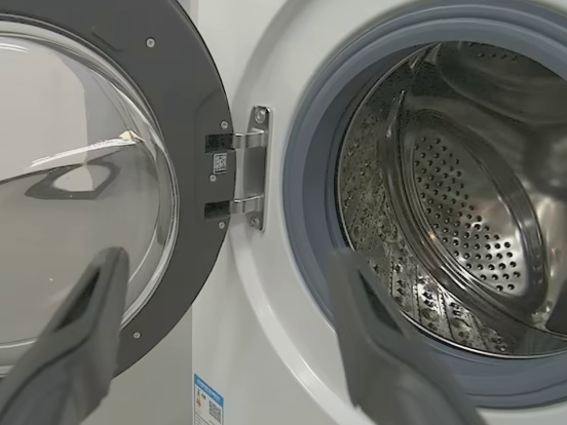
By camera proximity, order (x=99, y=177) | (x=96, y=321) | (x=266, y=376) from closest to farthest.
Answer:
(x=96, y=321), (x=99, y=177), (x=266, y=376)

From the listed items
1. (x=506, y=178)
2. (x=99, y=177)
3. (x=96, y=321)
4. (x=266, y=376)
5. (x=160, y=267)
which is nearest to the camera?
(x=96, y=321)

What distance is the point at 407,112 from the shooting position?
2.476 feet

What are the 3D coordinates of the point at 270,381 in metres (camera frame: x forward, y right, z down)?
(0.592, -0.019, 0.194)

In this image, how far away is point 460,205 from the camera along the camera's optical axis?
2.523 ft

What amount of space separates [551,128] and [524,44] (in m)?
0.36

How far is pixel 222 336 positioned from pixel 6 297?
312 mm

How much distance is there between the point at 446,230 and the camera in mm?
790

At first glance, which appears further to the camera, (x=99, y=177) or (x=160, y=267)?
(x=160, y=267)

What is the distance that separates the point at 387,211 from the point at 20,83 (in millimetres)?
569

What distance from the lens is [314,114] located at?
48.6 centimetres

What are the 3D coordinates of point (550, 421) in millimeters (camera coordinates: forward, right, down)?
(415, 197, 156)

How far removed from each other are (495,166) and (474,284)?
181mm

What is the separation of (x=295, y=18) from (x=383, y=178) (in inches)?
14.22

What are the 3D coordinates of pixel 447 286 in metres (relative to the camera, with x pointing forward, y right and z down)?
(0.794, 0.235, 0.109)

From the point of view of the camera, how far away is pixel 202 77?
464 millimetres

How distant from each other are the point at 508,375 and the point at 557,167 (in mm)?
364

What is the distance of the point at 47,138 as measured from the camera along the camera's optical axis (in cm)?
36.4

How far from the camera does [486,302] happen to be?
786 millimetres

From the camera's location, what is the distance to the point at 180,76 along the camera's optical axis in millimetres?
448

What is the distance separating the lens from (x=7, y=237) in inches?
14.36

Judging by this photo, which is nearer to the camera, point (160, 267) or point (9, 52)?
point (9, 52)
